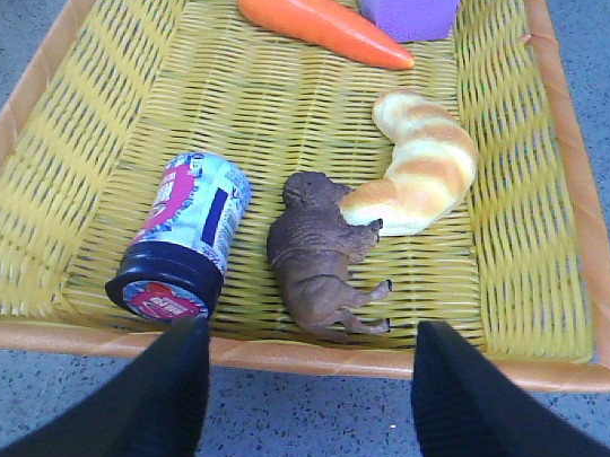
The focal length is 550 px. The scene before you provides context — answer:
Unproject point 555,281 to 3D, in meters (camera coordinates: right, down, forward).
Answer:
(0.116, 0.025, 0.257)

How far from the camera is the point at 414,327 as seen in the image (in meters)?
0.286

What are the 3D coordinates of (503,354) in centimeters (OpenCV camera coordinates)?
(9.4, 6.0, 26.4)

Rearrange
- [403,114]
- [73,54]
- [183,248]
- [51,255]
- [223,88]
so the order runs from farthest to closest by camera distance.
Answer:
[223,88], [403,114], [73,54], [51,255], [183,248]

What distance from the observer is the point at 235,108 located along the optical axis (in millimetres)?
373

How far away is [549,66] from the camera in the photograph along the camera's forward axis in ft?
1.072

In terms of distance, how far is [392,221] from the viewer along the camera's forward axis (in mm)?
301

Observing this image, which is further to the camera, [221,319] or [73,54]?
[73,54]

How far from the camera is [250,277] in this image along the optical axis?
299 millimetres

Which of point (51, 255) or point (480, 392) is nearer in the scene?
point (480, 392)

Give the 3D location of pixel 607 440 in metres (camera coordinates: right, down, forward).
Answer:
(0.149, 0.105, 0.276)

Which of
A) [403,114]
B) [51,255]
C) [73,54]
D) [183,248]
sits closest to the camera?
[183,248]

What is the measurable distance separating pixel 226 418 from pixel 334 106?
0.705ft

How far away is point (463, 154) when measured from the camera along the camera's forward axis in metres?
0.311

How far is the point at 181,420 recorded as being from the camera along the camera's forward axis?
9.5cm

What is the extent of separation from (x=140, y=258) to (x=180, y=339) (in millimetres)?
157

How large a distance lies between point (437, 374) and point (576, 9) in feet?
1.574

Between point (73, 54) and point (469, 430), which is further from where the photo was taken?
point (73, 54)

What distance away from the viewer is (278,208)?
328 millimetres

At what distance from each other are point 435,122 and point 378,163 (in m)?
0.046

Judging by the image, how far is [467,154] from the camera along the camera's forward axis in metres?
0.313

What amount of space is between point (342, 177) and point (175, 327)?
0.248 metres
